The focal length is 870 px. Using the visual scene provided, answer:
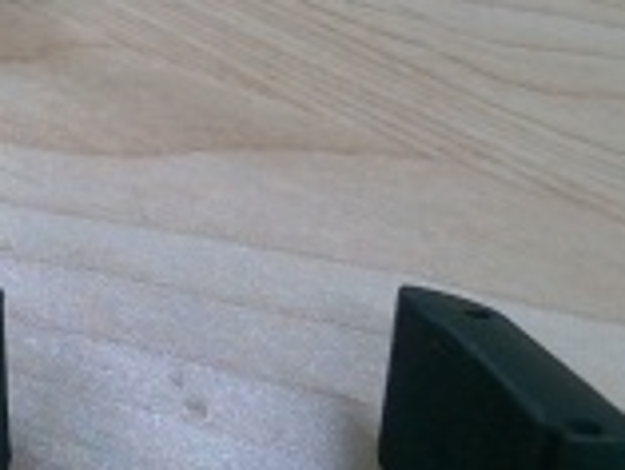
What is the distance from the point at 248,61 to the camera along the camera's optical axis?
0.148m

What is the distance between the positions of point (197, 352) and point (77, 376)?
0.016 meters

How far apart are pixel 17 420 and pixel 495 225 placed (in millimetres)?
75

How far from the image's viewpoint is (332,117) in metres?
0.143

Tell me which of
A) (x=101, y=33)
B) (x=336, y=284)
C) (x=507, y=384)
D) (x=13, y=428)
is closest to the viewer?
(x=507, y=384)

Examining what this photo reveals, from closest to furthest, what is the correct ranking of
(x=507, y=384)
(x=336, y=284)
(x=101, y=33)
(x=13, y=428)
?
1. (x=507, y=384)
2. (x=13, y=428)
3. (x=336, y=284)
4. (x=101, y=33)

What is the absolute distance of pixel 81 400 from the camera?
0.353ft

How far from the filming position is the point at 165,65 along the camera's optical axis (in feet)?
0.473

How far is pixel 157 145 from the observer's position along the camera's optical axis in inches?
5.29

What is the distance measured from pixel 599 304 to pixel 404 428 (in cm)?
4.2

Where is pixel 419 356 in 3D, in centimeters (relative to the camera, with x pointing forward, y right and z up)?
(9.2, 1.0, -1.3)

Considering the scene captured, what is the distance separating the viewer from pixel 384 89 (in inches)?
5.87

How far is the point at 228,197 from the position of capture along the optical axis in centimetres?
13.1

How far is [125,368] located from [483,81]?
0.078 meters

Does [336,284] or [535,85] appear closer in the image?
[336,284]

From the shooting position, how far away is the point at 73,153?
131 mm

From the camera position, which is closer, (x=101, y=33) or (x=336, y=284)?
(x=336, y=284)

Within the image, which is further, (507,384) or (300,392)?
(300,392)

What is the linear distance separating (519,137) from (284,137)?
1.45 inches

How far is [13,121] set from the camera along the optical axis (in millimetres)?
132

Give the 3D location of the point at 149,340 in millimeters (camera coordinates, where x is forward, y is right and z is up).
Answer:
(115, -22, -14)

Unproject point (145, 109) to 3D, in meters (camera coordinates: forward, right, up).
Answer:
(0.138, -0.027, 0.020)

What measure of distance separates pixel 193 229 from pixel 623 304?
6.1cm
